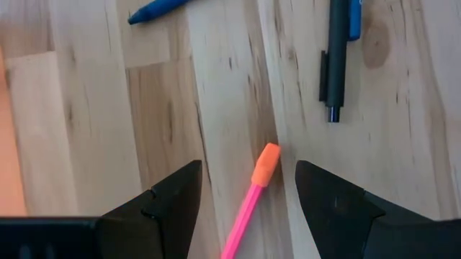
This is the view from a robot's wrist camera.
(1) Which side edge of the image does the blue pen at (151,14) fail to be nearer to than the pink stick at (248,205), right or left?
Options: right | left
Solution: right
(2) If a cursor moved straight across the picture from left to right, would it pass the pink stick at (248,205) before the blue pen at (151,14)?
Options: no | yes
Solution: no
